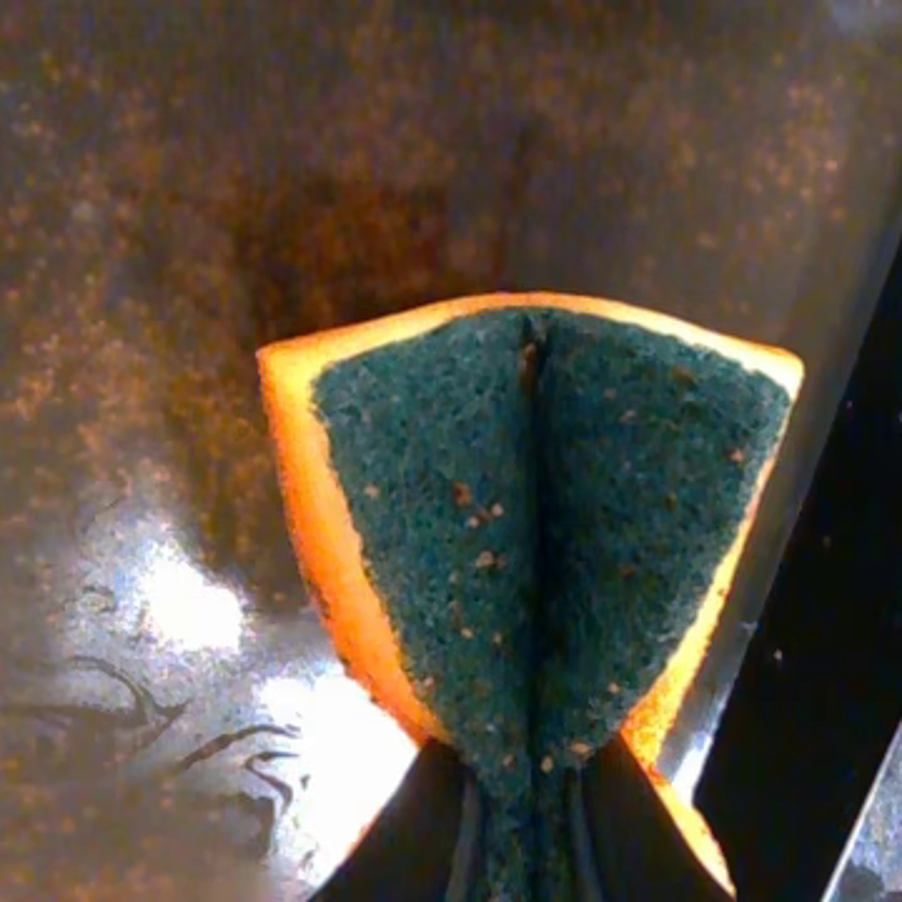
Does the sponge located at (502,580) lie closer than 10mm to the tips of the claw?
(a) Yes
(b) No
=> (b) No
